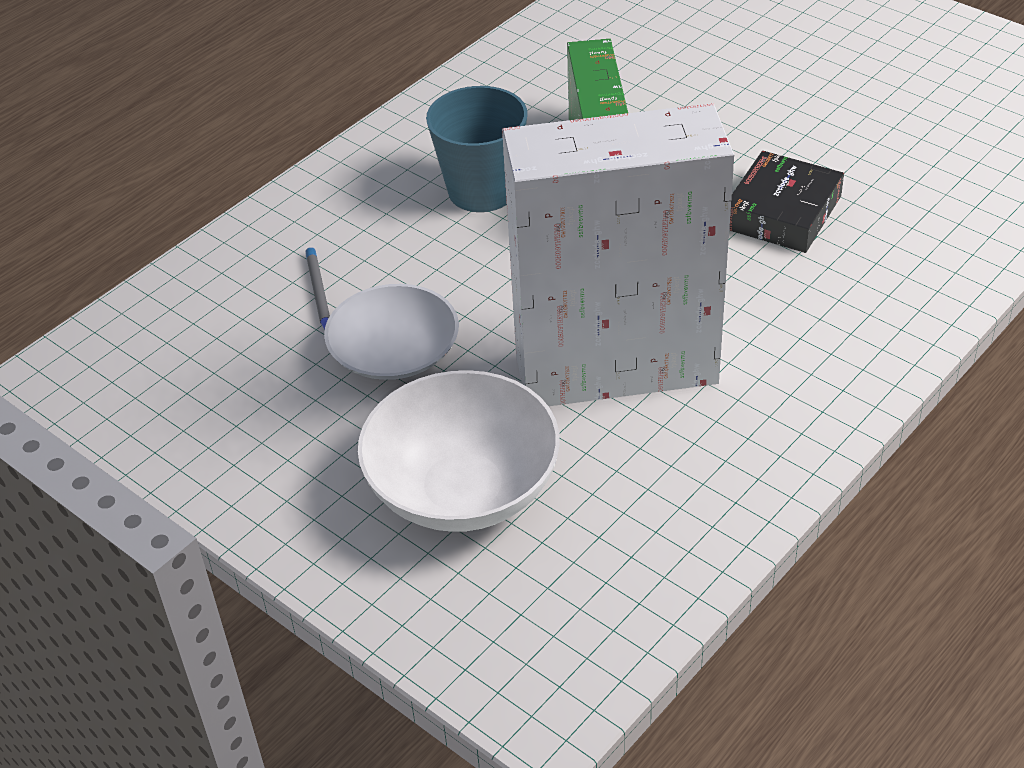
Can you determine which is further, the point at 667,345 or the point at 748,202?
the point at 748,202

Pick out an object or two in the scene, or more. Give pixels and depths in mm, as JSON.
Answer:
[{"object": "box", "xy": [619, 251], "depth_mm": 1119}, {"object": "cup", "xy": [474, 162], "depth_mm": 1343}]

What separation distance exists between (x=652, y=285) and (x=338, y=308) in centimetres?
27.6

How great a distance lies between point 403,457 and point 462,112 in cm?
37.2

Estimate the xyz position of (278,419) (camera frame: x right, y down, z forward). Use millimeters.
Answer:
(-182, 28, 1226)

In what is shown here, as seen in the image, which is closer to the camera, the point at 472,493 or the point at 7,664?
the point at 7,664

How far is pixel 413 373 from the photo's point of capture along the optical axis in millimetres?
1225

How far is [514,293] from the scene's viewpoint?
46.98 inches

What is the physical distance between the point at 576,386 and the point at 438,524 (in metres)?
0.18

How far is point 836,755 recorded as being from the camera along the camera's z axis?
2.04 meters

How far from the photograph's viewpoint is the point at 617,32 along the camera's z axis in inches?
62.51

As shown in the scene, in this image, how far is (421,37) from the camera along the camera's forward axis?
3.29 metres

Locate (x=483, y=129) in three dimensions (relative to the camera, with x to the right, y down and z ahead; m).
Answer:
(-0.026, -0.228, 1.410)

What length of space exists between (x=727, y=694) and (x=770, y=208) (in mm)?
968

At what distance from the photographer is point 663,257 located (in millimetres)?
1129

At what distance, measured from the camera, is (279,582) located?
3.649ft

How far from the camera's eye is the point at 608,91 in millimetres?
1367

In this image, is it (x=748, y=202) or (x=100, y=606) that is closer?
(x=100, y=606)
